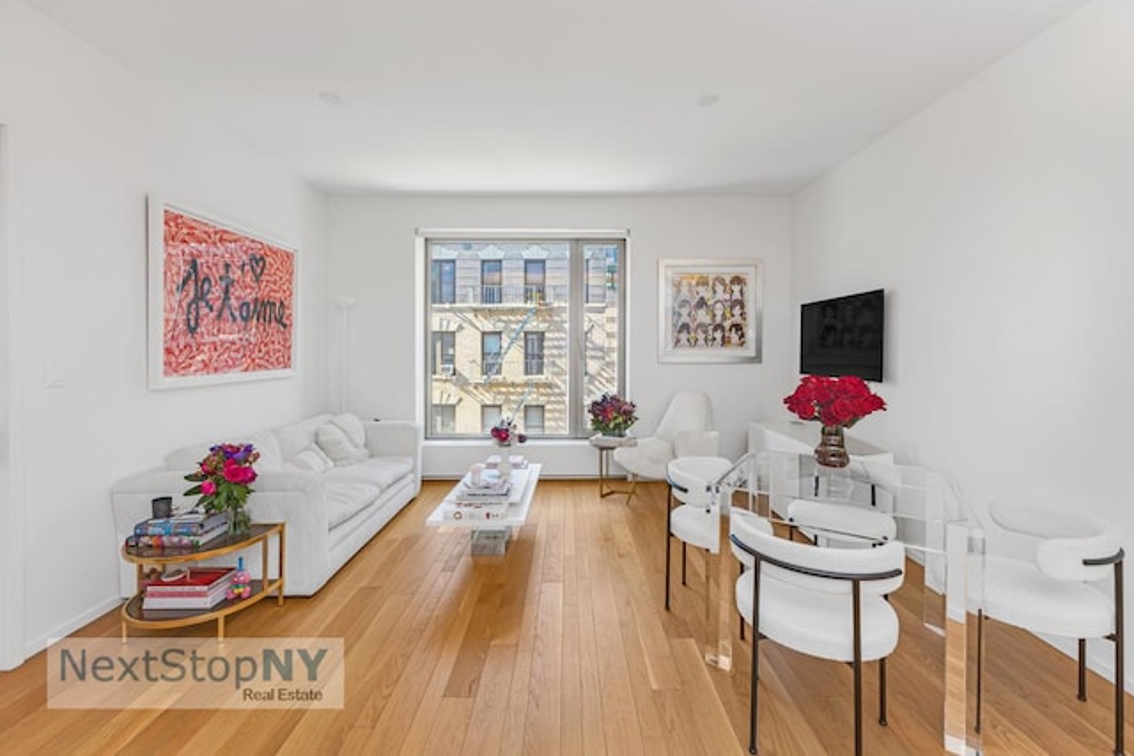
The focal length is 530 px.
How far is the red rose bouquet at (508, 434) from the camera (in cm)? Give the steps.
Edges: (501, 418), (523, 443)
Physical span: about 23.8 cm
Span in pixels = sqrt((523 - 501)^2 + (443 - 418)^2) = 33 px
Depth = focal length * physical span / span in pixels = 530 * 23.8 / 33 = 382.2 cm
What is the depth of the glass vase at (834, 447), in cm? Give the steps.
Edges: (831, 427), (831, 468)
Physical span: about 19.0 cm
Span in pixels = 468 - 427 = 41 px
Depth = focal length * physical span / span in pixels = 530 * 19.0 / 41 = 245.6 cm
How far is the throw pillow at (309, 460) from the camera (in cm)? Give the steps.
Edges: (285, 460), (330, 460)
Physical span: about 34.1 cm
Span in pixels = 330 - 285 = 45 px
Depth = focal length * physical span / span in pixels = 530 * 34.1 / 45 = 401.6 cm
